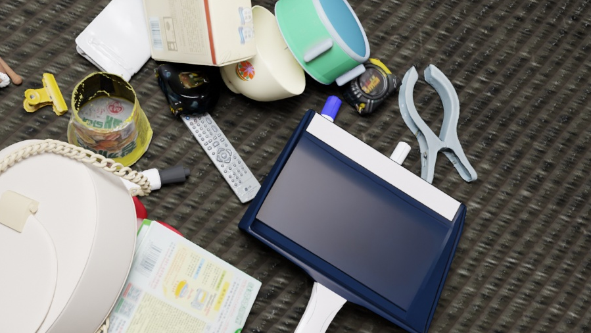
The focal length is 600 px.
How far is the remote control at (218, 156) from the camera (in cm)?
74.4
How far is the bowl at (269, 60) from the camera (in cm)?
74.1
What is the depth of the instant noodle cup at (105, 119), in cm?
68.6
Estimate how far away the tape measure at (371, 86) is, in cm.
78.2
